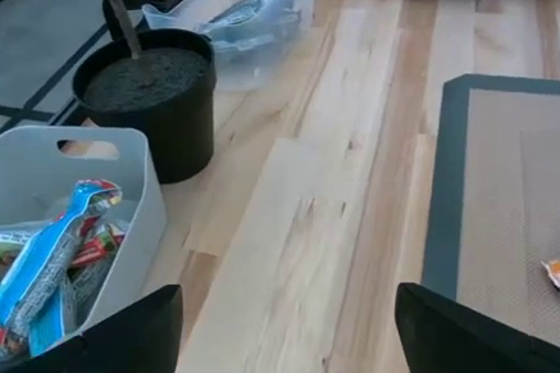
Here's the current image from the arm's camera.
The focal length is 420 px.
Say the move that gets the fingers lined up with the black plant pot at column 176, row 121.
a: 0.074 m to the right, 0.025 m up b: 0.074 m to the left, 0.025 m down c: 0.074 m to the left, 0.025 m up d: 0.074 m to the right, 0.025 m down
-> c
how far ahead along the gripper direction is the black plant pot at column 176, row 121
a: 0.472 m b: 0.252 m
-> b
